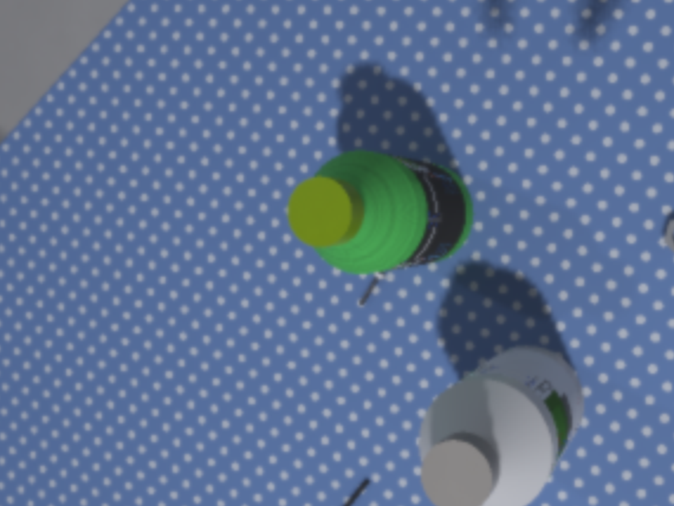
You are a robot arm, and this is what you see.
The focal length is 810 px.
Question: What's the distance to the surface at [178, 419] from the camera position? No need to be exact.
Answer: About 0.55 meters.

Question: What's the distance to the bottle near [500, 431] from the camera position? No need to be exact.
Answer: About 0.34 meters.

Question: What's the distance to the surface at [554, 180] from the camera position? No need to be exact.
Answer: About 0.44 meters.

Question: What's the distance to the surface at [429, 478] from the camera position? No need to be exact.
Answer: About 0.33 meters.

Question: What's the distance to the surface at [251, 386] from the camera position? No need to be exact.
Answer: About 0.53 meters.

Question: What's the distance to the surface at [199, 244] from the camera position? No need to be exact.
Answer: About 0.54 meters.

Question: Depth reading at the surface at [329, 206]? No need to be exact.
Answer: About 0.35 meters.

